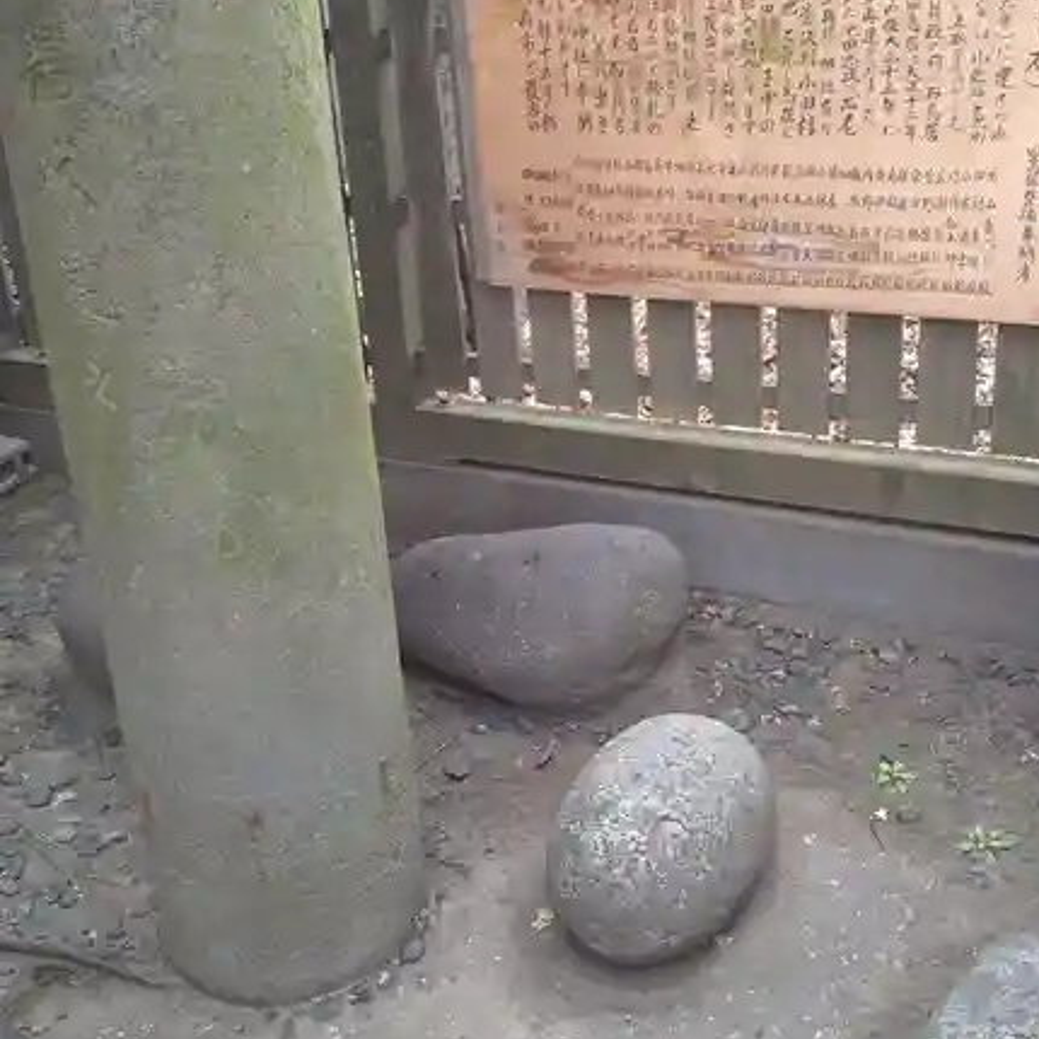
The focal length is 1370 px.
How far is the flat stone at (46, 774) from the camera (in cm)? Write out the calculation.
Opposite edges: (5, 778), (78, 778)
True size ≈ 19.4 cm
Size in pixels = 78 - 5 = 73 px
Depth = focal length × true size / size in pixels = 1370 × 19.4 / 73 = 364.1 cm
